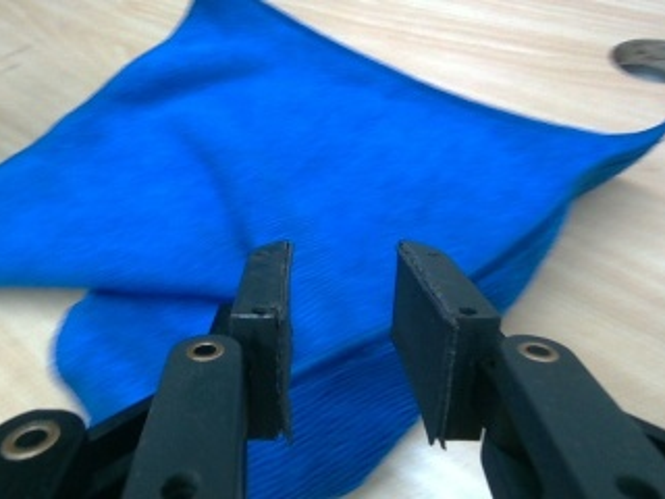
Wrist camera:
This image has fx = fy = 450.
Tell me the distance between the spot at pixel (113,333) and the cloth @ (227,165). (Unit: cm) approximately 10.5 cm
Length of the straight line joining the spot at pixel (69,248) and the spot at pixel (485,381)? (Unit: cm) approximately 19.4 cm
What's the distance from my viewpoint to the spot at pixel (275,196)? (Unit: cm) approximately 22.1 cm
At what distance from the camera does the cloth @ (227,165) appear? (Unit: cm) approximately 23.7 cm
